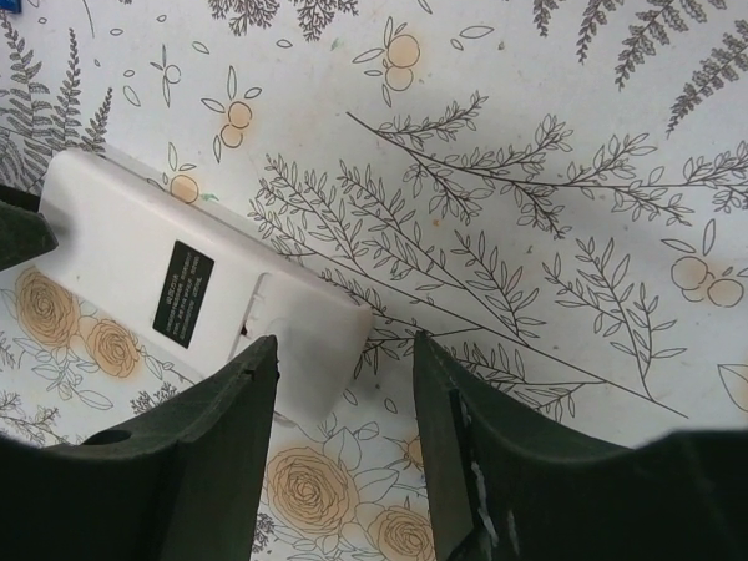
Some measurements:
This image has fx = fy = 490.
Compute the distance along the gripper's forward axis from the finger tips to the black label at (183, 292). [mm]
28mm
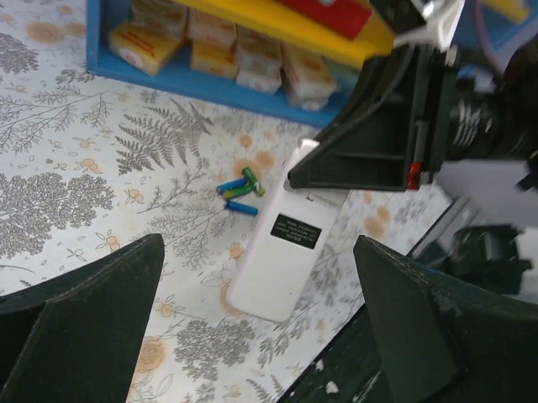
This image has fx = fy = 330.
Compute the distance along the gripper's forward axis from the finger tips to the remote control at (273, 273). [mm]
35mm
